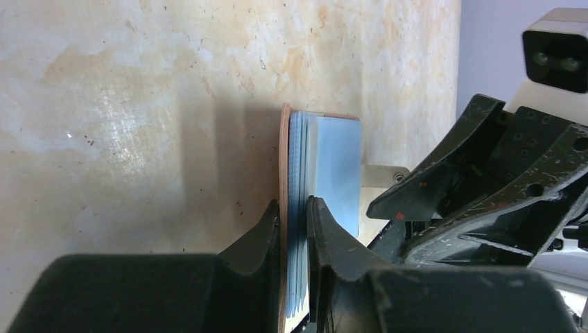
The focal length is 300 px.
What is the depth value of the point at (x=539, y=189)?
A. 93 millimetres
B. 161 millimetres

B

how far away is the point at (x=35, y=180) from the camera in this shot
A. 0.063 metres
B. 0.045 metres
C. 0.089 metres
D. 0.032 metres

C

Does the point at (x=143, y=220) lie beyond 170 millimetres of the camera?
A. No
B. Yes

A

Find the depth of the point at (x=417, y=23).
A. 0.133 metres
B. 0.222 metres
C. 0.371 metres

C

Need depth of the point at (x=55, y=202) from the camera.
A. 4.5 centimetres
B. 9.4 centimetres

B

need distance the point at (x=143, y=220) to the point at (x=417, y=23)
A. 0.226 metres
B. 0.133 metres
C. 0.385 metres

C

